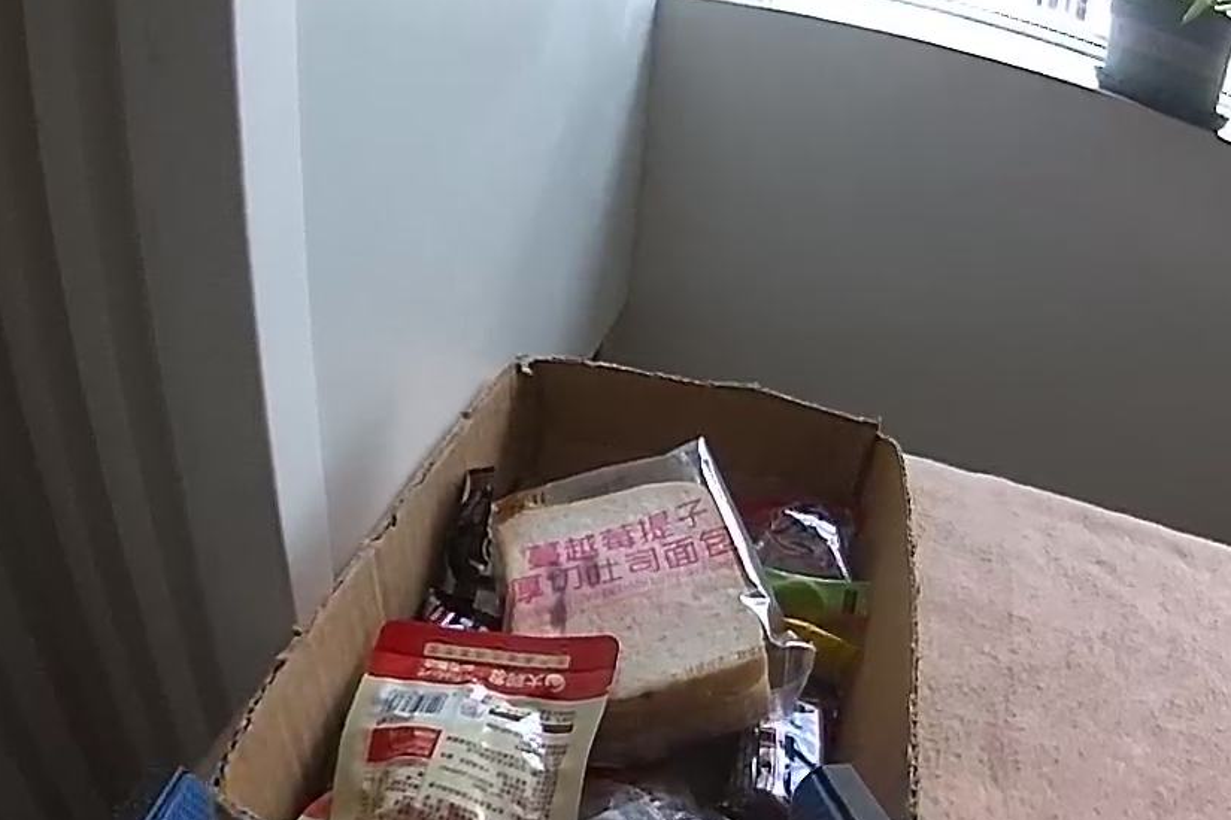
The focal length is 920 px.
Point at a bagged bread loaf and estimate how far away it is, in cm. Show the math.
Position in the image: (637, 553)
Opposite edges: (550, 634), (759, 573)
Size in pixels = √((759 − 550)² + (634 − 573)²) = 218 px
True size ≈ 6.8 cm
Distance = focal length × true size / size in pixels = 920 × 6.8 / 218 = 28.7 cm
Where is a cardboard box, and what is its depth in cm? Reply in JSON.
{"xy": [546, 419], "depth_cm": 40.7}
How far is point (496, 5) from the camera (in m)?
0.393
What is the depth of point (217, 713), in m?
0.401
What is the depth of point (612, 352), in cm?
95.3
